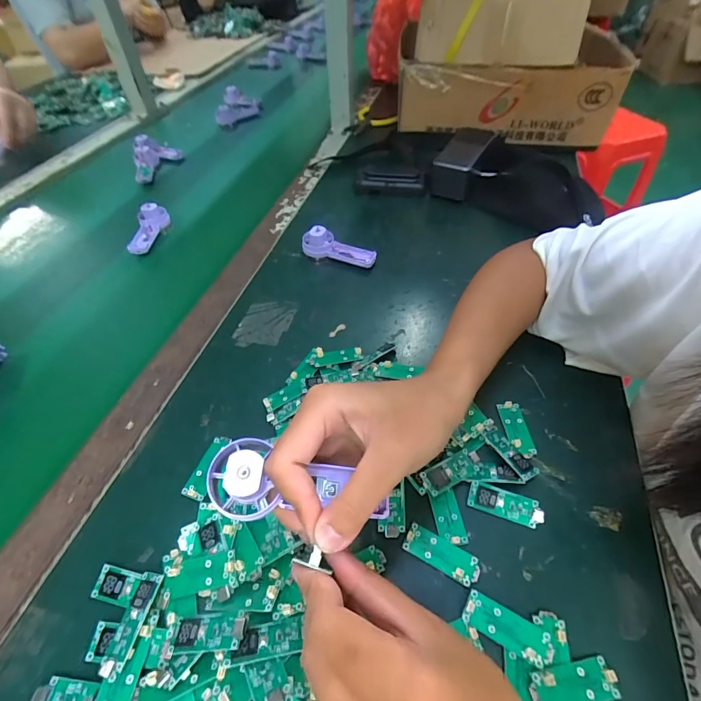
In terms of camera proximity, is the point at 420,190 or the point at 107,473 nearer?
the point at 107,473

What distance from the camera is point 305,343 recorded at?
1.267 feet

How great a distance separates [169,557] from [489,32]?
2.313 ft

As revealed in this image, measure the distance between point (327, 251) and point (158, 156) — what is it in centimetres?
41.2

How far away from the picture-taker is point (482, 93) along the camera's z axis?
59.2cm

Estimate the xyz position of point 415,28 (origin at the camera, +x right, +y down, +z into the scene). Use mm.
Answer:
(110, -547, 645)

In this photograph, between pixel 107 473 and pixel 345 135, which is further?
pixel 345 135

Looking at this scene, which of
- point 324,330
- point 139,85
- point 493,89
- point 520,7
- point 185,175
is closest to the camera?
point 324,330

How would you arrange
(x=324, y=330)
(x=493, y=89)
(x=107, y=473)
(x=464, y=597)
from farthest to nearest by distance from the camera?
(x=493, y=89)
(x=324, y=330)
(x=107, y=473)
(x=464, y=597)

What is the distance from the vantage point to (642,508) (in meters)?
0.278

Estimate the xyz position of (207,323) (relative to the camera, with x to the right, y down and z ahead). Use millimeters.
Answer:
(-152, -29, 403)

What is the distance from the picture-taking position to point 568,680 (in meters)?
0.217

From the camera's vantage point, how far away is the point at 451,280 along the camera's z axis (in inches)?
17.60

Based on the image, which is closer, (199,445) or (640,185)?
(199,445)

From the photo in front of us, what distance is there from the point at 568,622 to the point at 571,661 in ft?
0.066

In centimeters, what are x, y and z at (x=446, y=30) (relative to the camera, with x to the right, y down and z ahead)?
(14.4, -48.2, 57.1)

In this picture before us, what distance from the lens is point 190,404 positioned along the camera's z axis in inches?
13.31

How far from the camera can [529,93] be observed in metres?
0.575

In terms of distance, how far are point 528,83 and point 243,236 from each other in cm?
52.0

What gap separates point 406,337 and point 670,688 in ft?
0.975

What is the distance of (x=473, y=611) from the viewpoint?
0.237 meters

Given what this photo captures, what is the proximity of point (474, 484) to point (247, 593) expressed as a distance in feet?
0.568

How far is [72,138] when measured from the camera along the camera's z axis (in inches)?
29.82
